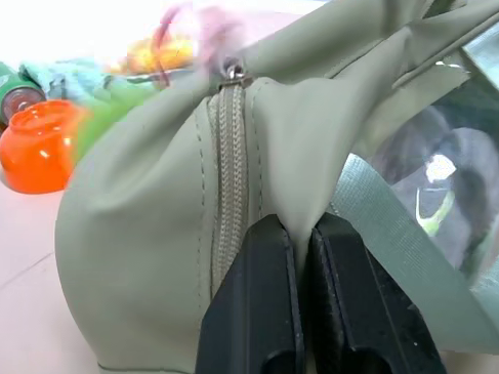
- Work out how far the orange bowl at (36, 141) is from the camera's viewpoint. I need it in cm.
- 35.9 cm
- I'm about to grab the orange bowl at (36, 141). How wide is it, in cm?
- 6.5 cm
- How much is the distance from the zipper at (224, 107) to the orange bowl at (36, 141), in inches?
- 12.7 in
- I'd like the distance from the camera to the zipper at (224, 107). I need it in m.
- 0.102 m
